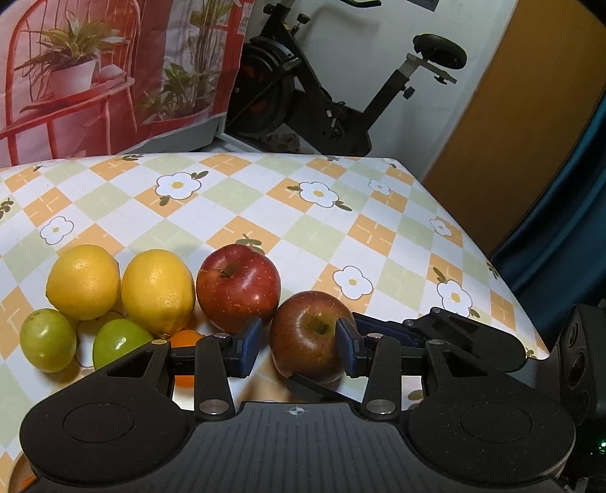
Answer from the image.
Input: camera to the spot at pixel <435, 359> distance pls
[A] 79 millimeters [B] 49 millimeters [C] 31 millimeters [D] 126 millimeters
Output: A
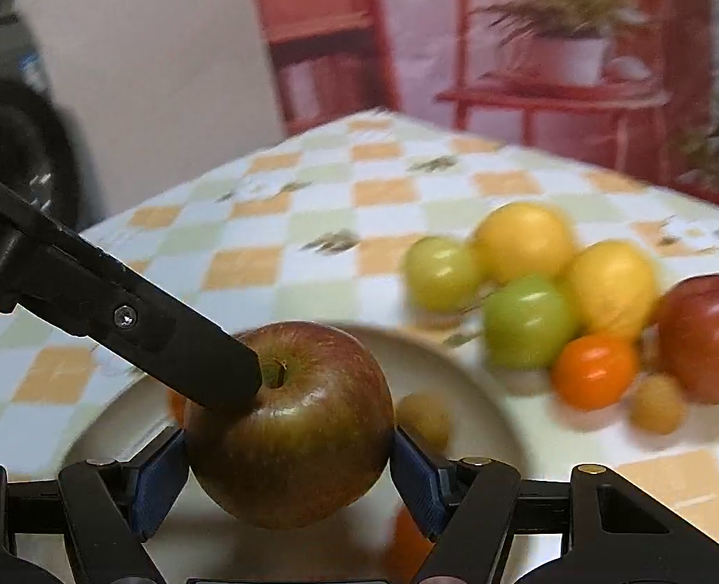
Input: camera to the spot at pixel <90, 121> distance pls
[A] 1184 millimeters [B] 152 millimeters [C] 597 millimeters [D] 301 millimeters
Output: A
